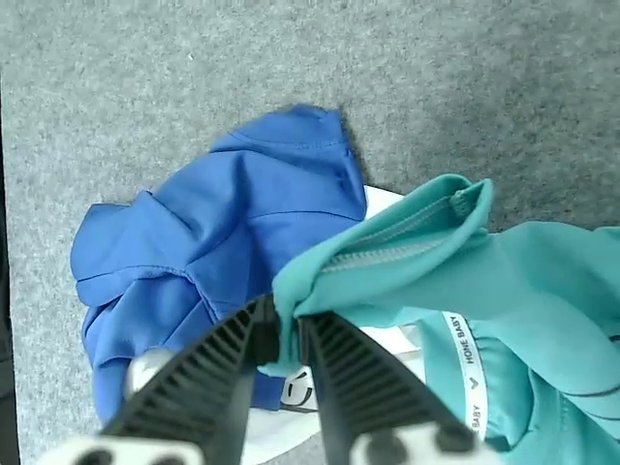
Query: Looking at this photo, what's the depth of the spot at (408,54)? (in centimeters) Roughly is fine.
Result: 28 cm
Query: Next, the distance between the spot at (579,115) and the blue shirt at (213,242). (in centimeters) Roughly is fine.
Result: 22 cm
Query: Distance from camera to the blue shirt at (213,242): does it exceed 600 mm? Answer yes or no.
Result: no
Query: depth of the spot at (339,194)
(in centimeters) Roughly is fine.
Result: 26 cm
